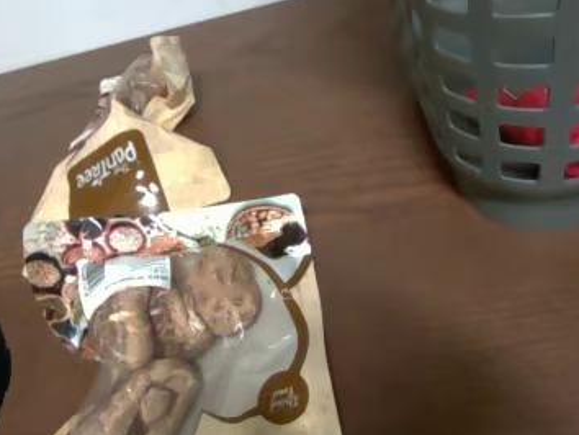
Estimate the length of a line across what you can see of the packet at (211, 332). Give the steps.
Actual size ≈ 12.7 cm
Edge pixels: (68, 346), (320, 323)
Size in pixels = √((320 - 68)² + (346 - 323)²) = 253 px
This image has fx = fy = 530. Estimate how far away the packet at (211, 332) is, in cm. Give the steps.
Distance = focal length · actual size / size in pixels = 530 · 12.7 / 253 = 26.6 cm
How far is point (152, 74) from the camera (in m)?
0.438
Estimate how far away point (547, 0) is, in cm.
19.9
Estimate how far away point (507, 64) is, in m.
0.212
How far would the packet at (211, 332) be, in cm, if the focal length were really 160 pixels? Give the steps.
Distance = focal length · actual size / size in pixels = 160 · 12.7 / 253 = 8.0 cm
